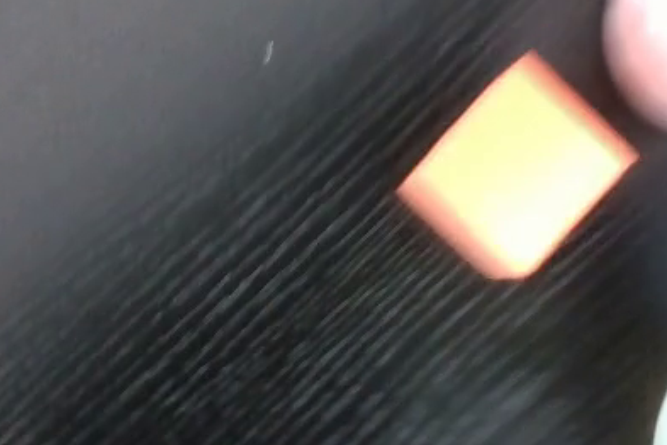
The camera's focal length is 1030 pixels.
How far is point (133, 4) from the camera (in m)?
0.293
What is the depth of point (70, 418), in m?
0.293
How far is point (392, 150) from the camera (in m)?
0.298
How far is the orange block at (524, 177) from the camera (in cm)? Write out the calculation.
Real size ~ 3.8 cm
Opposite edges: (461, 119), (575, 225)
Apparent size = sqrt((575 - 461)**2 + (225 - 119)**2) = 156 px
Depth = focal length * real size / apparent size = 1030 * 3.8 / 156 = 25.1 cm
